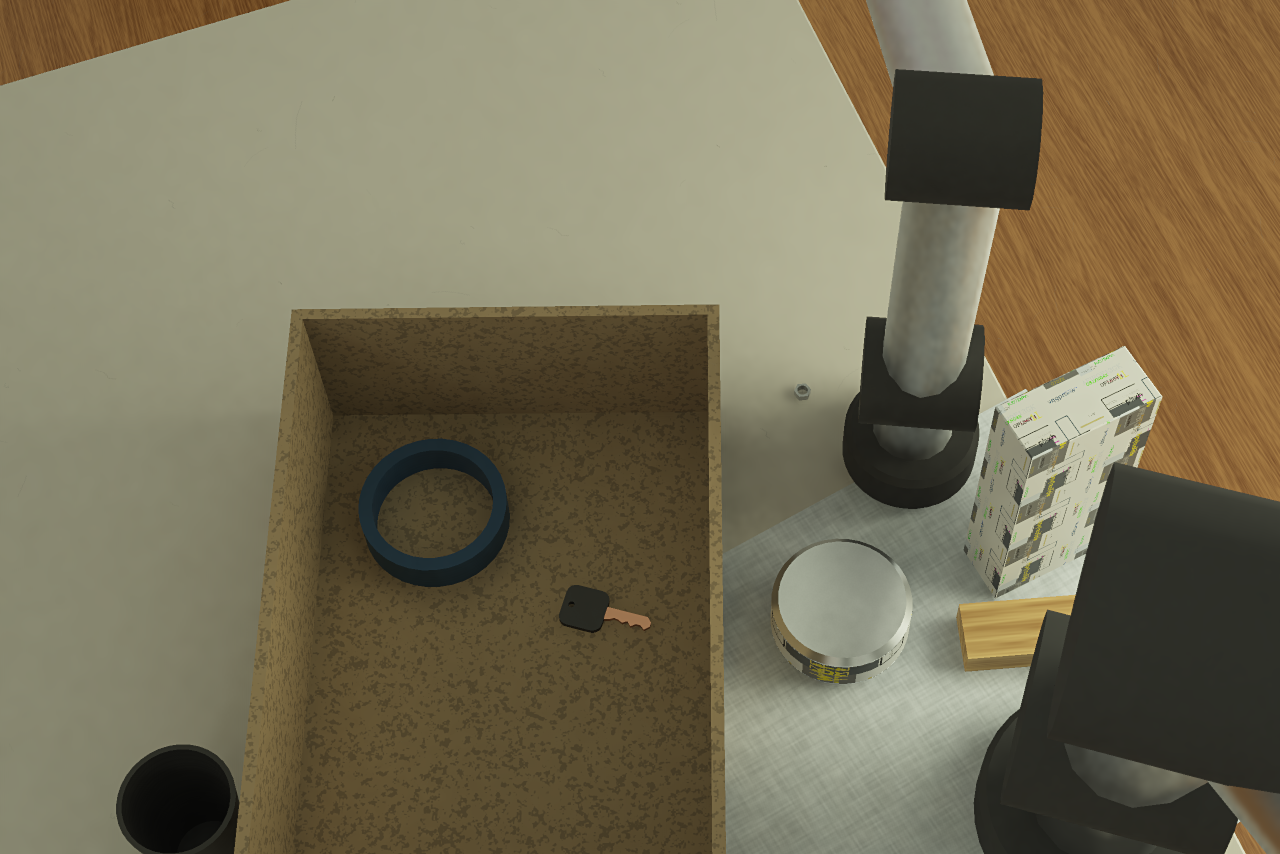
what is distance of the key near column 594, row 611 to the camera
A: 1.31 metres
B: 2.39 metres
A
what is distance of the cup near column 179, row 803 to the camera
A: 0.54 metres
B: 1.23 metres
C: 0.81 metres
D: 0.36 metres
B
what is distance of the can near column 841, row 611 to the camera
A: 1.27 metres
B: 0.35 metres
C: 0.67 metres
A
